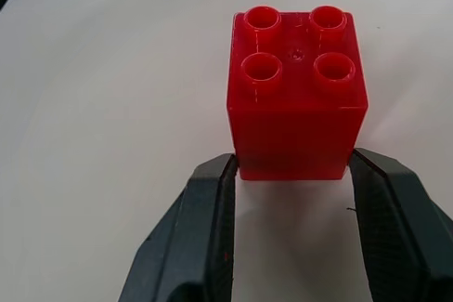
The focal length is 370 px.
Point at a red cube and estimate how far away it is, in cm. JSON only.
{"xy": [297, 104], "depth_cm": 7.9}
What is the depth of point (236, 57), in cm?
8.6
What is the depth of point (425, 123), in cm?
12.6
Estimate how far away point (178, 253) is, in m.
0.061
